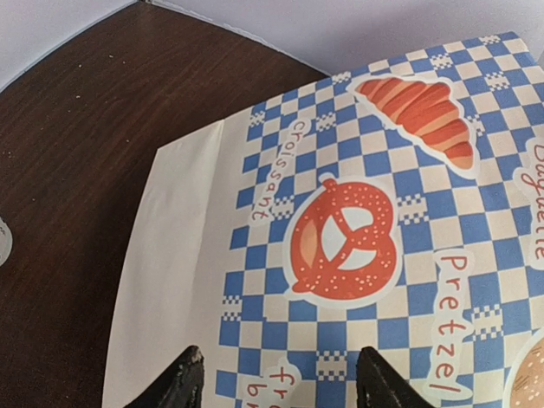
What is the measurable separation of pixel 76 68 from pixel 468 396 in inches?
23.57

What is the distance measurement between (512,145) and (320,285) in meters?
0.110

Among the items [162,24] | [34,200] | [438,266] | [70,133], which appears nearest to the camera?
[438,266]

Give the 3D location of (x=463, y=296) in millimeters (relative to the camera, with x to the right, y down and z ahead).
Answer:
(71, 34, 88)

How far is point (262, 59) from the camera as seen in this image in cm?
51.6

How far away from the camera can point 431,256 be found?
0.331ft

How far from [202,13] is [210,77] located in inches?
11.19

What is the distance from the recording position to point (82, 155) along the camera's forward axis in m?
0.326

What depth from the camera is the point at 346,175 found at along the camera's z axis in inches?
5.61

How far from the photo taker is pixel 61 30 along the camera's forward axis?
414 millimetres

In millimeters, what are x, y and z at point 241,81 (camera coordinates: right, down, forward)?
(-53, -208, 467)

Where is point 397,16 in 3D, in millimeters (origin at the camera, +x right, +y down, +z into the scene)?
(235, -359, 440)

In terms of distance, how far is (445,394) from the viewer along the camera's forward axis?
0.247 feet

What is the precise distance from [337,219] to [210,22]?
1.967 ft

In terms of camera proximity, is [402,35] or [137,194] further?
[402,35]

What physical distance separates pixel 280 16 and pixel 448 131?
0.557 m

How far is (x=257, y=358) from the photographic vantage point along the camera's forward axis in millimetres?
123

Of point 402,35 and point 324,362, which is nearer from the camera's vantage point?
point 324,362

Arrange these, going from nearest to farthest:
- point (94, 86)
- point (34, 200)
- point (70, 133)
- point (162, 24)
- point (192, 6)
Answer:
point (34, 200) < point (70, 133) < point (94, 86) < point (162, 24) < point (192, 6)

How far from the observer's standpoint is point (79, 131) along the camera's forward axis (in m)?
0.340

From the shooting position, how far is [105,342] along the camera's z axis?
9.46 inches

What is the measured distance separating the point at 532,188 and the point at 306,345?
0.120 m

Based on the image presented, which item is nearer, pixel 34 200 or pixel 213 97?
pixel 34 200
